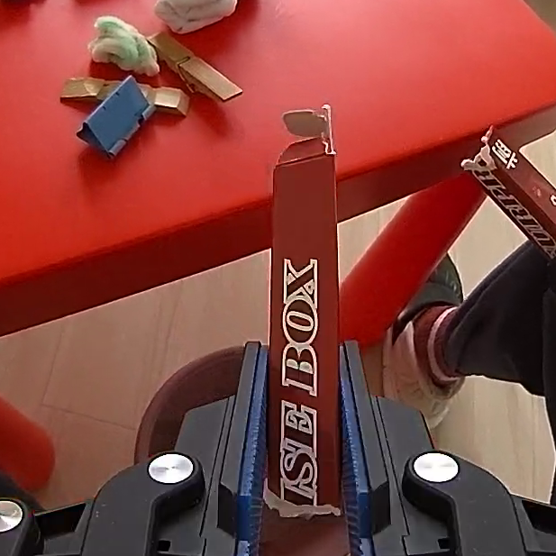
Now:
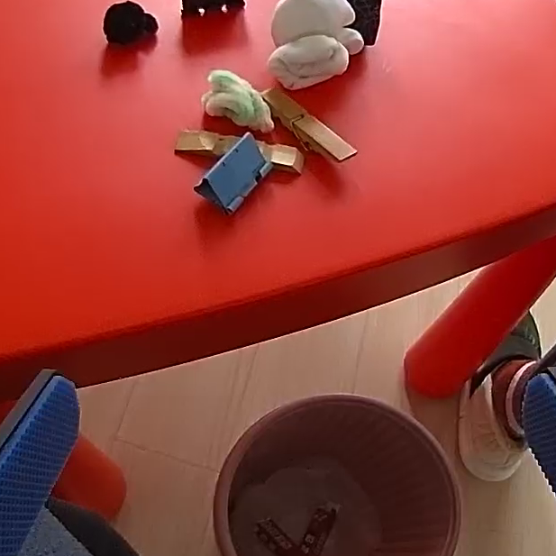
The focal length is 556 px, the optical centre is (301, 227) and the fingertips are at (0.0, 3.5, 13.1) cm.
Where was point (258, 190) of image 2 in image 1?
[141, 132]
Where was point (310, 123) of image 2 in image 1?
[196, 65]
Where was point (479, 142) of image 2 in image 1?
[375, 81]
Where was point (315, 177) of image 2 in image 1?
[201, 118]
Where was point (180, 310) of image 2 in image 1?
[60, 257]
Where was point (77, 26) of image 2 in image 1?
out of view
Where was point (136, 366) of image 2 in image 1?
[24, 319]
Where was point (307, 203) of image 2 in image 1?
[191, 144]
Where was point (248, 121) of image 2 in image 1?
[132, 65]
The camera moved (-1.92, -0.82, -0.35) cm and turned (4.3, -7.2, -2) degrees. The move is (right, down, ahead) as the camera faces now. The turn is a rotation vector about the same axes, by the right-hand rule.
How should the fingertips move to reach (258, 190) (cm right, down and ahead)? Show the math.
Same point in image 1: (141, 132)
Lens distortion: too large to triangulate
Depth by eye ≈ 24.5 cm
Right of the camera = (x − centre x) × depth ÷ focal length = (258 − 301) × 24.5 ÷ 556 = -1.9 cm
Down from the camera = (y − centre y) × depth ÷ focal length = (190 − 227) × 24.5 ÷ 556 = -1.6 cm
Offset = (right, down, depth) − fingertips = (-1.9, -1.6, 24.5) − (0.0, 3.5, 13.1) = (-1.9, -5.1, 11.4) cm
Between the fingers? no
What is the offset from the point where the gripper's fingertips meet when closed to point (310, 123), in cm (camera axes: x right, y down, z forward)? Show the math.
Same point in image 1: (196, 65)
Lens distortion: too large to triangulate
Depth by eye ≈ 26.3 cm
Right of the camera = (x − centre x) × depth ÷ focal length = (310 − 301) × 26.3 ÷ 556 = 0.4 cm
Down from the camera = (y − centre y) × depth ÷ focal length = (123 − 227) × 26.3 ÷ 556 = -4.9 cm
Offset = (right, down, depth) − fingertips = (0.4, -4.9, 26.3) − (0.0, 3.5, 13.1) = (0.4, -8.4, 13.2) cm
Between the fingers? no
